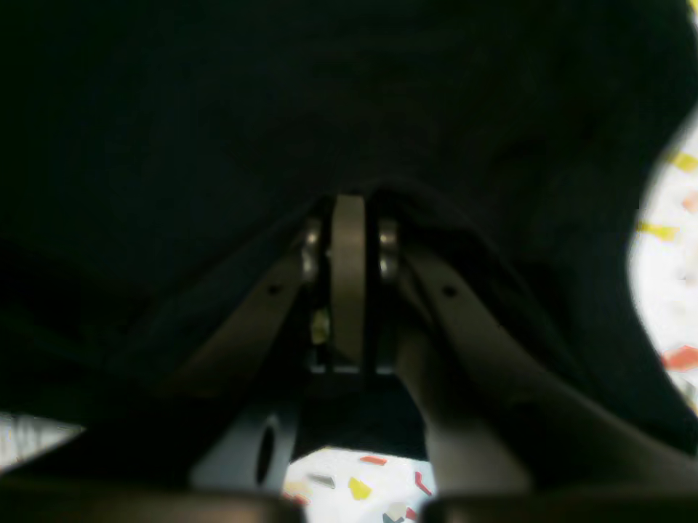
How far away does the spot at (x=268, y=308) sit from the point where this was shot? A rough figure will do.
0.08 m.

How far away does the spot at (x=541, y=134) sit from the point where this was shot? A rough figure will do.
0.15 m.

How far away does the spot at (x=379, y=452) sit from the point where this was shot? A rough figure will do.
0.19 m.

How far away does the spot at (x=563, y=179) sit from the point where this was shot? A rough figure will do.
0.15 m.

